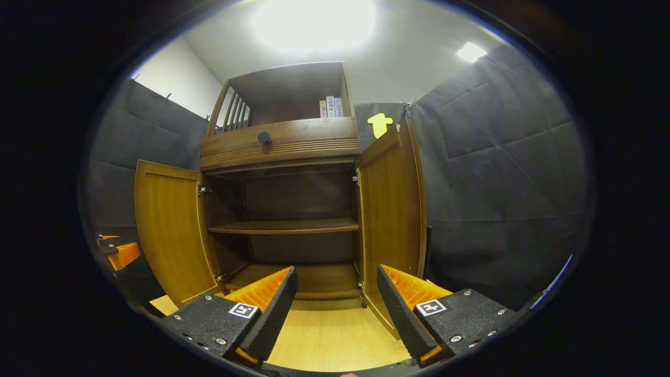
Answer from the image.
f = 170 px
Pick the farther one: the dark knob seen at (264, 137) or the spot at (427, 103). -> The spot at (427, 103) sits farther back.
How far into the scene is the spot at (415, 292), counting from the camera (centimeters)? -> About 8.6 cm.
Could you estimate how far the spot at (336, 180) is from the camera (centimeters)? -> 78.8 cm.
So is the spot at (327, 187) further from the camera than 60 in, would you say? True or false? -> False.
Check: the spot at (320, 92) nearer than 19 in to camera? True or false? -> False.
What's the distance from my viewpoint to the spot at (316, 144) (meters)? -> The depth is 0.489 m.
